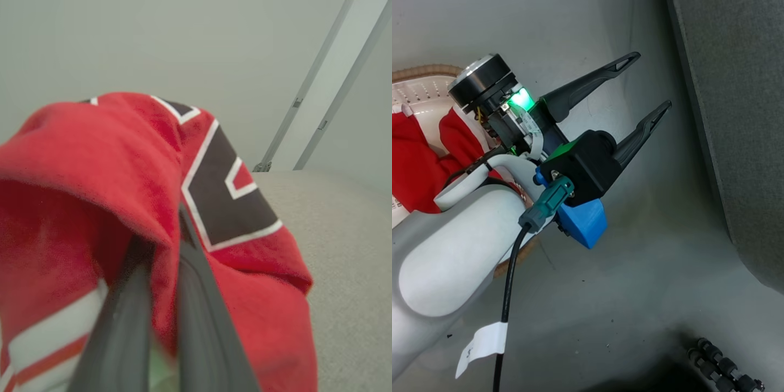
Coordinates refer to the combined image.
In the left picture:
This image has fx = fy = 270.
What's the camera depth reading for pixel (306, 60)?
36.7 inches

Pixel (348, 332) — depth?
8.9 inches

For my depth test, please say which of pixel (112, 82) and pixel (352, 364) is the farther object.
pixel (112, 82)

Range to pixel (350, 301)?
10.2 inches

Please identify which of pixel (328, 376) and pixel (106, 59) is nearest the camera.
pixel (328, 376)

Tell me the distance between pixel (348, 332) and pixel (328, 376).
2.1 inches

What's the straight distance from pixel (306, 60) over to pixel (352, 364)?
38.1 inches

